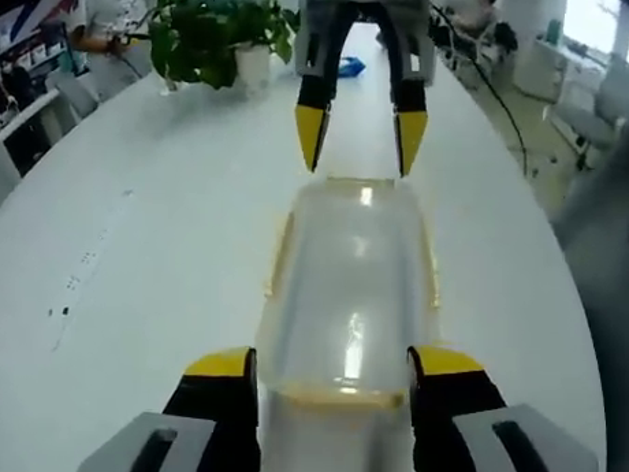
Input: Compute the depth difference, pixel (x=517, y=282) minus pixel (x=360, y=457).
A: 8.0 cm
B: 12.8 cm
C: 20.6 cm
D: 5.0 cm
Output: A
Input: Compute the depth difference, pixel (x=497, y=58) minus pixel (x=311, y=264).
A: 147.1 cm
B: 569.4 cm
C: 362.6 cm
D: 230.9 cm
Output: D
Input: Compute the depth difference, pixel (x=547, y=177) minus pixel (x=204, y=40).
A: 105.9 cm
B: 75.6 cm
C: 148.5 cm
Output: A
Input: Can you tell how far pixel (x=384, y=312) is from the camera?
A: 52.8 cm
B: 24.5 cm
Output: B
